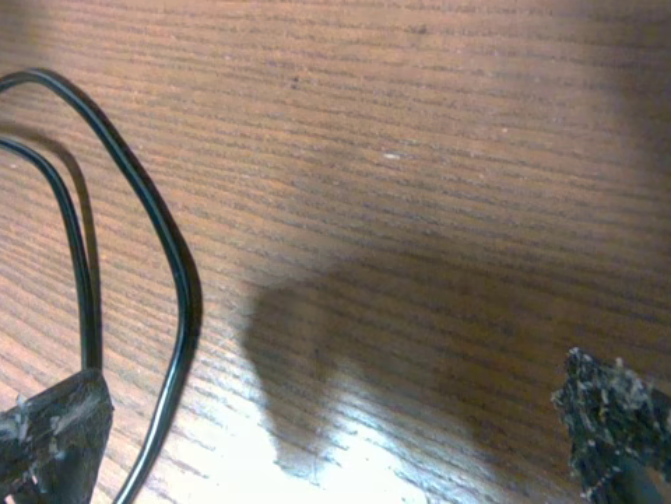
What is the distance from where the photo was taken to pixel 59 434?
77mm

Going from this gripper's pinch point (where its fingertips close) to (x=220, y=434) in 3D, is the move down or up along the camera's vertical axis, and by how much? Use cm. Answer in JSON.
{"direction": "down", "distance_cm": 1.9}

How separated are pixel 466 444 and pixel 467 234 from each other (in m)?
0.052

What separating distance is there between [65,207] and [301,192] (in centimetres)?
8.8

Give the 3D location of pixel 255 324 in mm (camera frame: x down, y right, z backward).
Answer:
(21, -23, -132)

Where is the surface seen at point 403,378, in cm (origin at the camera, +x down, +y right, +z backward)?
(3.3, 1.7, -11.8)

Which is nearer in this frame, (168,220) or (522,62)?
(522,62)

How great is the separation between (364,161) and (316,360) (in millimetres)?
57

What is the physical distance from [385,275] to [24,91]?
6.25 inches

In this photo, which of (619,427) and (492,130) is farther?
(492,130)

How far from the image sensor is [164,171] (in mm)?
147

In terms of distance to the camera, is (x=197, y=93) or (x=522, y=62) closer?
(x=522, y=62)

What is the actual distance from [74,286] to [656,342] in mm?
170

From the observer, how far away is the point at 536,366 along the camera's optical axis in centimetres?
10.9

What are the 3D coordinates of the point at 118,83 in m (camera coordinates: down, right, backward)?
(-0.060, -0.077, -0.158)

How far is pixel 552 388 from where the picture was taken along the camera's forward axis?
0.352 ft

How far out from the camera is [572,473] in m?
0.104

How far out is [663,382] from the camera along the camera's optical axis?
0.101m

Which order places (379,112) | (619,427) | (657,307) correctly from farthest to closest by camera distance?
(379,112), (657,307), (619,427)

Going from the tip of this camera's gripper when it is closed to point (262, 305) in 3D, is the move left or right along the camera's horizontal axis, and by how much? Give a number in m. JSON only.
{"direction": "left", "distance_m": 0.019}

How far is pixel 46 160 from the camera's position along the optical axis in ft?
0.534

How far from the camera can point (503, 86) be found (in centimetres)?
11.8

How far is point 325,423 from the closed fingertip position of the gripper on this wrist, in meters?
0.030

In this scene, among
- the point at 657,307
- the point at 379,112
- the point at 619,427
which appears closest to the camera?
the point at 619,427

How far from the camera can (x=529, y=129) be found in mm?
116

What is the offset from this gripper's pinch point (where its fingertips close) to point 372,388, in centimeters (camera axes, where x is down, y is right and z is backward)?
(0.1, 1.2, -2.5)
